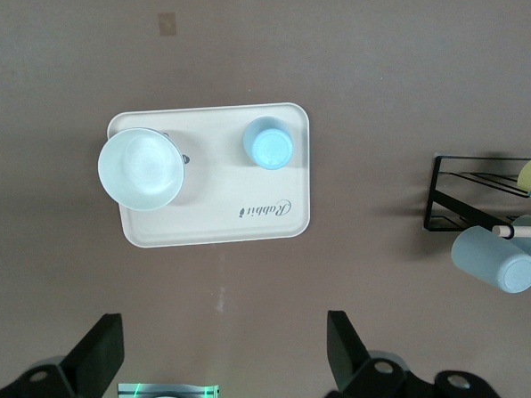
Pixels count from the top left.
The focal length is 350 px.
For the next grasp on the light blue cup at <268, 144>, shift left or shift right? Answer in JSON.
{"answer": "right"}
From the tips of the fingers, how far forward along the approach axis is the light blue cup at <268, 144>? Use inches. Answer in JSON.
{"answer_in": 11.8}
